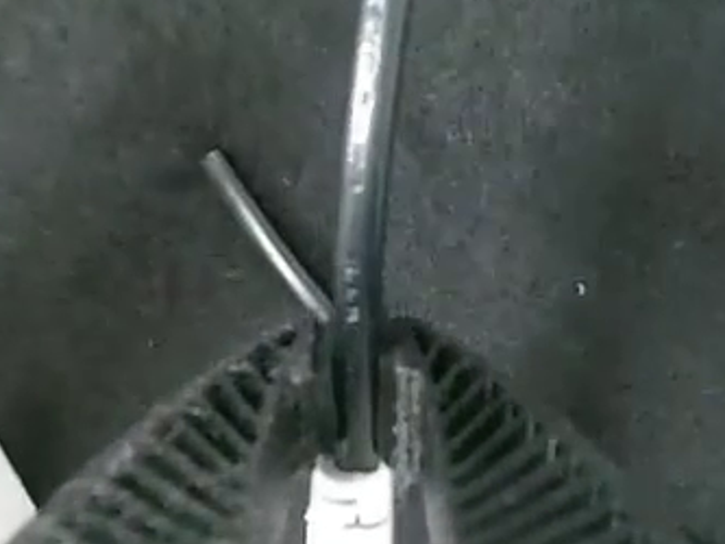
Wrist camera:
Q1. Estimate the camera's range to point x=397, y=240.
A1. The camera is 0.173 m from point x=397, y=240.

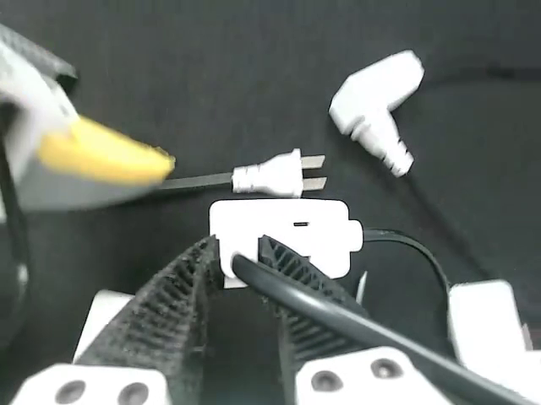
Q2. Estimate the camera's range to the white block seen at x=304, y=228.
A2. The camera is 0.139 m from the white block seen at x=304, y=228.

